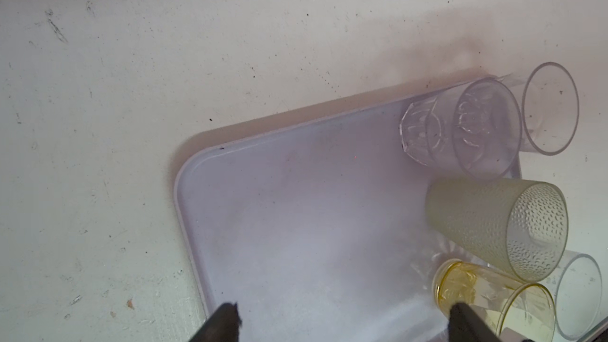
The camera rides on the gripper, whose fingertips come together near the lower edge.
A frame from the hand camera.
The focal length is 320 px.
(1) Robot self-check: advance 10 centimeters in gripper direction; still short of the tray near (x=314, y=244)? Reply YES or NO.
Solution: YES
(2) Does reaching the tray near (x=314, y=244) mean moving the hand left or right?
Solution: left
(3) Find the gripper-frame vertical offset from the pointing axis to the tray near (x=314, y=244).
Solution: 12.9 centimeters down
